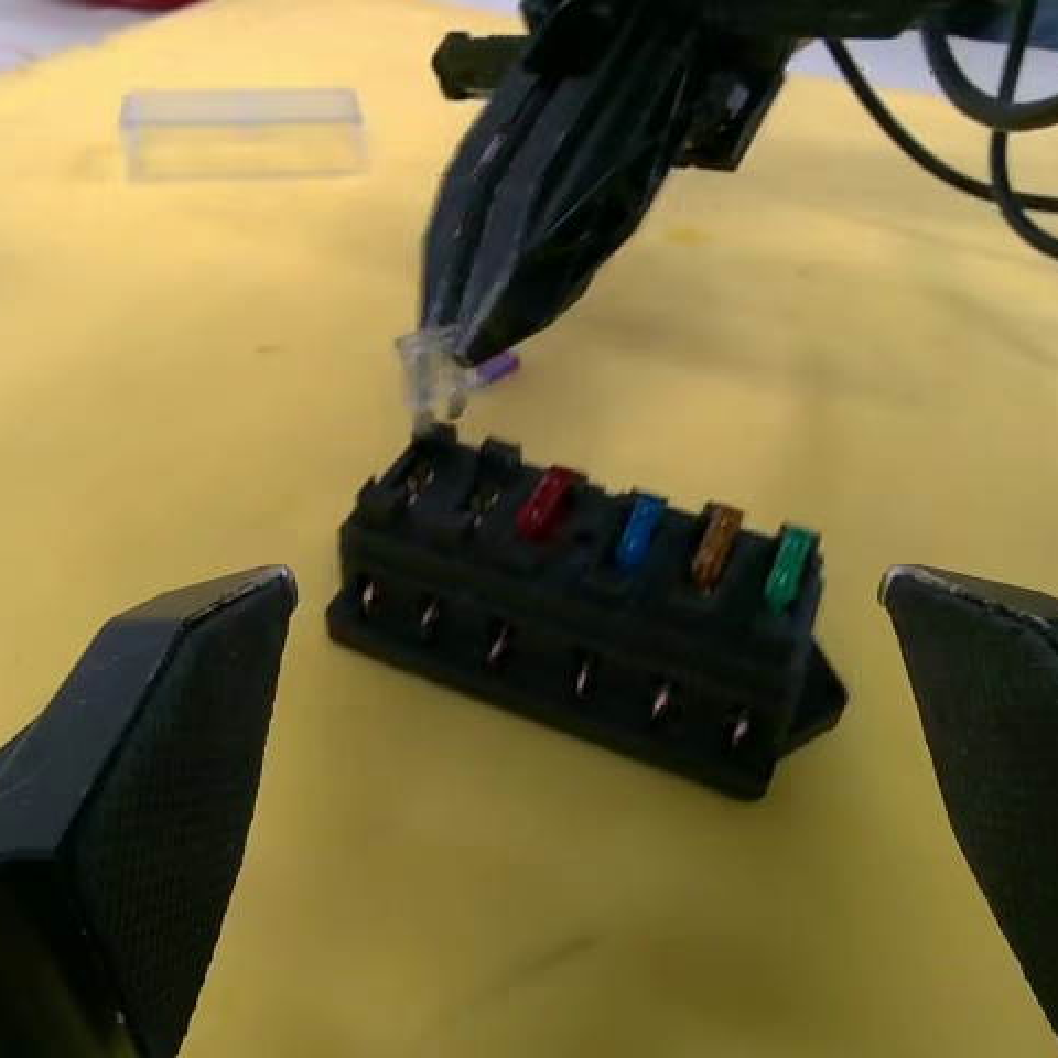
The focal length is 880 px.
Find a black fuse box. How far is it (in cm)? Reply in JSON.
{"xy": [488, 585], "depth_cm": 16.9}
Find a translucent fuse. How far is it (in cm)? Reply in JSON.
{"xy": [708, 563], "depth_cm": 16.1}
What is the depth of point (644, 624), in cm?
15.8
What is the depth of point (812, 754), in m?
0.178
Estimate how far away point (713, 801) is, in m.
0.170
